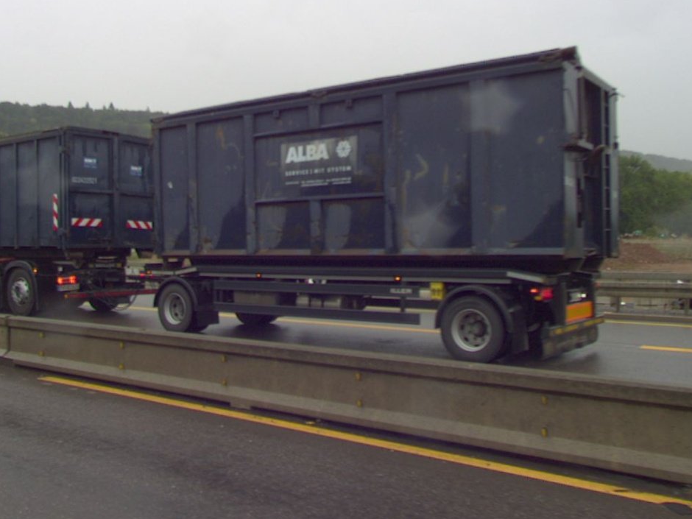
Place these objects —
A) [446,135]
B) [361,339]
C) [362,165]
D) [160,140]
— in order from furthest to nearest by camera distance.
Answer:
1. [160,140]
2. [361,339]
3. [362,165]
4. [446,135]

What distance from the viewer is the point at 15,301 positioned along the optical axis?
14981mm

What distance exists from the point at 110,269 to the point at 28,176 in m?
2.74

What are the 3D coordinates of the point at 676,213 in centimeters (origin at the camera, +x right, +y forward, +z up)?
(351, 816, 48)

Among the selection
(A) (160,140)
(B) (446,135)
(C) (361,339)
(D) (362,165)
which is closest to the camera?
(B) (446,135)

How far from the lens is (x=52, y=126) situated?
14.2 m

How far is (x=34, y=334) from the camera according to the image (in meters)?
8.55

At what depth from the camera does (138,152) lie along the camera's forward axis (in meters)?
14.5

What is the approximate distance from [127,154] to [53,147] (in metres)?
1.54

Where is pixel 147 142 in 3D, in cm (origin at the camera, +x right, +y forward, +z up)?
(-409, 1480, 235)

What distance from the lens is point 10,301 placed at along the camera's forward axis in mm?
15057

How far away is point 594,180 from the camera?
855 cm

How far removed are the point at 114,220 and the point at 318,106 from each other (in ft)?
18.3

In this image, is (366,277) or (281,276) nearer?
(366,277)

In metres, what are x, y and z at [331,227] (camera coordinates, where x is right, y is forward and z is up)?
(-0.22, 10.62, 0.45)

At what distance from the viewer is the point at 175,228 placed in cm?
1541

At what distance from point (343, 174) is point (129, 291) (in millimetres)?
6180

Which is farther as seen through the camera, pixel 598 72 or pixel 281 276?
pixel 281 276

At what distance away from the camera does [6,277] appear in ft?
49.6

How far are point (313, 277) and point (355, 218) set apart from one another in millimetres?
1161

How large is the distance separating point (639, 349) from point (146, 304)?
954 centimetres

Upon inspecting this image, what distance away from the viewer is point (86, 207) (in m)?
13.7
